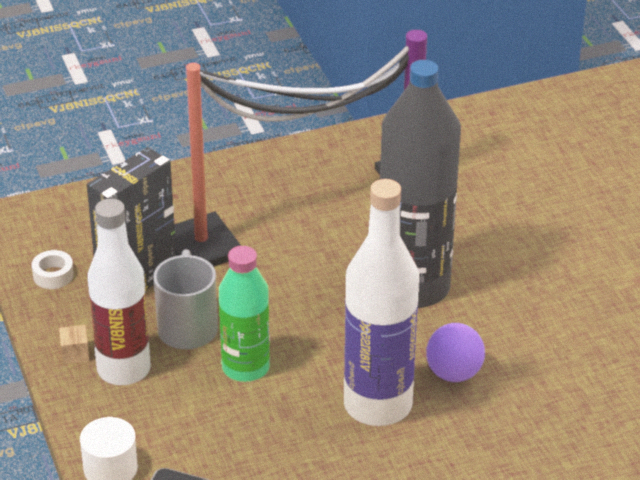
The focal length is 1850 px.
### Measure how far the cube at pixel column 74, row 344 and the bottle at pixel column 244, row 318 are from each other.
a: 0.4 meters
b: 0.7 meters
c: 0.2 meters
c: 0.2 meters

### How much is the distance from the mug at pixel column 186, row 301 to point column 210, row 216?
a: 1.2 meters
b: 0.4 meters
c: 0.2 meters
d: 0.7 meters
c: 0.2 meters

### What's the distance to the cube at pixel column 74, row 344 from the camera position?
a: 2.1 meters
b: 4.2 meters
a: 2.1 meters

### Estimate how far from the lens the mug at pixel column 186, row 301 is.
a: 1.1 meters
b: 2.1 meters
b: 2.1 meters

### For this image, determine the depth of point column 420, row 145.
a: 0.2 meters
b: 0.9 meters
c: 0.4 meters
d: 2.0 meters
d: 2.0 meters

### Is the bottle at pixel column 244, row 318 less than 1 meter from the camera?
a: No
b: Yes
a: No

